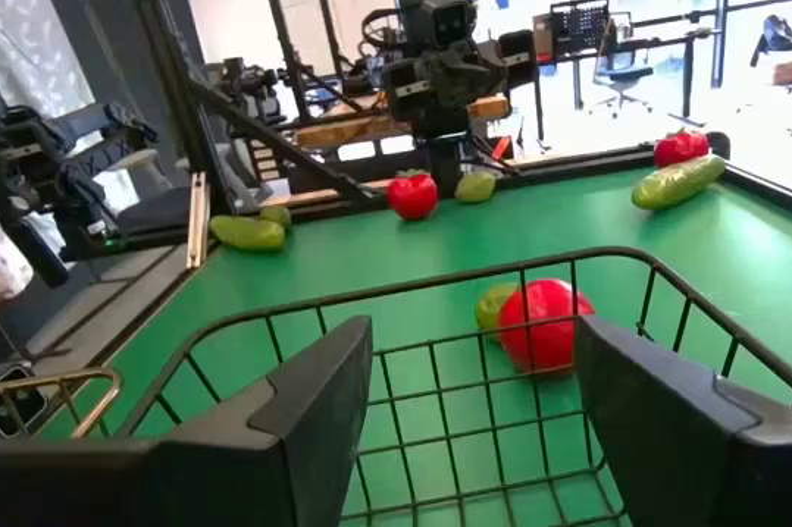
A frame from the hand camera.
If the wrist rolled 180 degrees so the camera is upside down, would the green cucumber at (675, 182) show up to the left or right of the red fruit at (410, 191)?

left

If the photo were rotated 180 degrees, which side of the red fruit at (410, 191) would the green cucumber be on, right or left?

left

